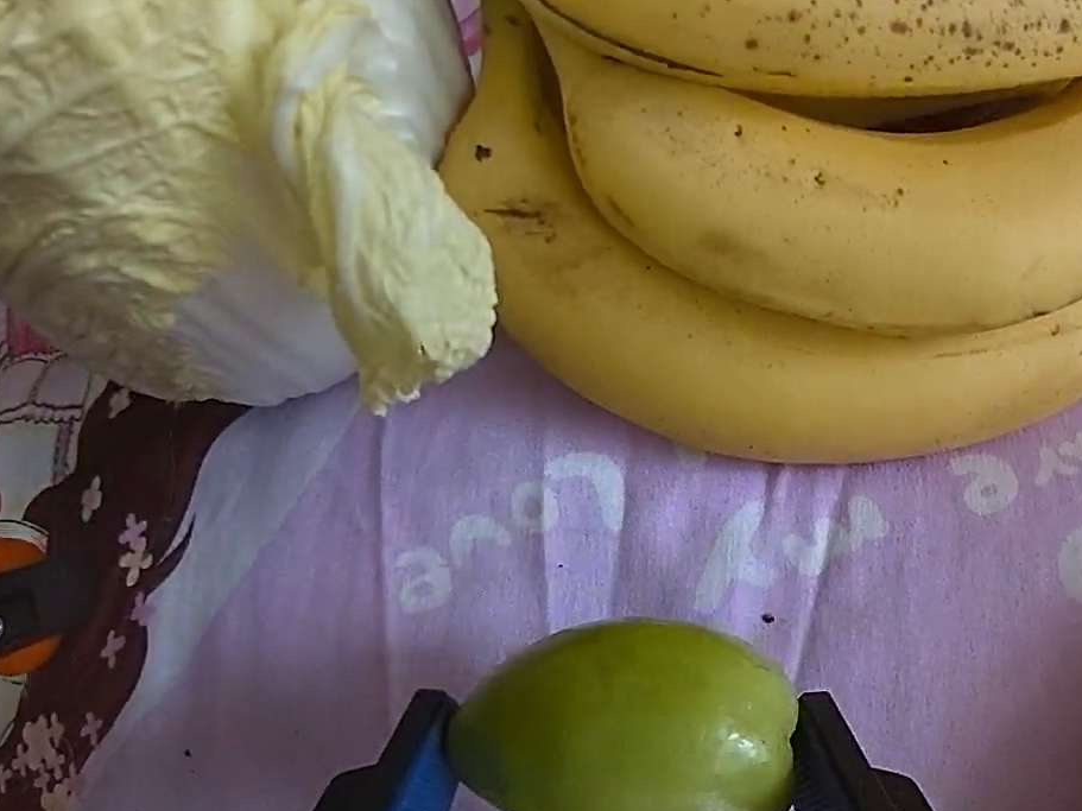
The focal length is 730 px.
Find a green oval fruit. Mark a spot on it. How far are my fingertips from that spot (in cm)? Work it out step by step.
Where the fingertips would meet: pixel (620, 713), depth ≈ 12.9 cm
Green oval fruit: pixel (624, 734), depth ≈ 9.6 cm
Ahead = object depth - fingertip depth = 9.6 - 12.9 = -3.3 cm
Right of the fingertips ≈ 0.0 cm
Down from the fingertips ≈ -0.6 cm
Straight-line distance = sqrt(ahead^2 + right^2 + down^2) = sqrt((-3.3)^2 + 0.0^2 + (-0.6)^2) = 3.4 cm
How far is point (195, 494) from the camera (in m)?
0.177
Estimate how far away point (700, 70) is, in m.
0.100
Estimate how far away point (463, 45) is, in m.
0.118
